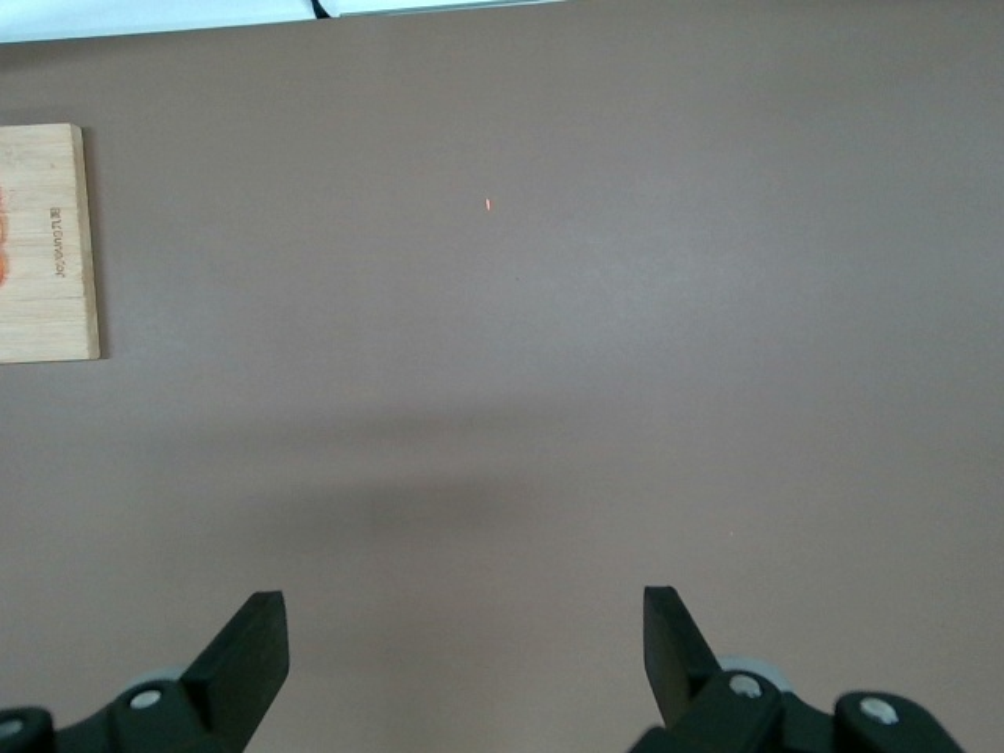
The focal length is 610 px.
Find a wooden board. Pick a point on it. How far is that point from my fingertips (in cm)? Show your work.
Where the fingertips would meet: pixel (465, 600), depth ≈ 16.4 cm
Wooden board: pixel (47, 270), depth ≈ 61.3 cm
Forward = object depth - fingertip depth = 61.3 - 16.4 = 44.9 cm
Right of the fingertips ≈ -45.6 cm
Down from the fingertips ≈ -17.0 cm
Distance = √(forward² + right² + down²) = √(44.9² + (-45.6)² + (-17.0)²) = 66.2 cm
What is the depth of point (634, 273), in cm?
60.3
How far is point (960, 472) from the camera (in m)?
0.60
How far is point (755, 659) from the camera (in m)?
0.62
